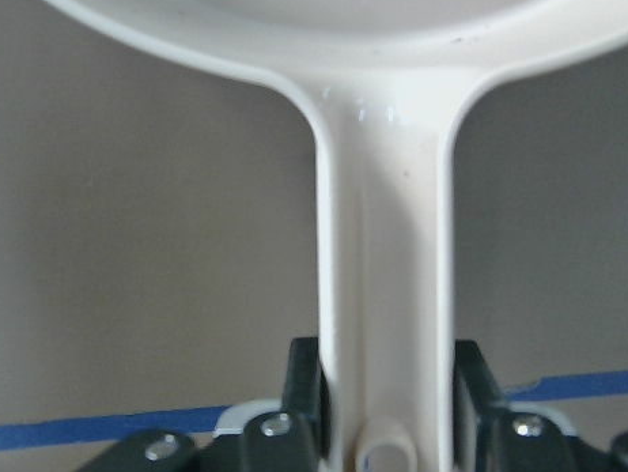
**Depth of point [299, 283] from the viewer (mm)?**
~210 millimeters

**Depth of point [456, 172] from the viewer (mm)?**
~207 millimeters

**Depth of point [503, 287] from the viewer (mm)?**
~216 millimeters

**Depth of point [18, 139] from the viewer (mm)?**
~197 millimeters

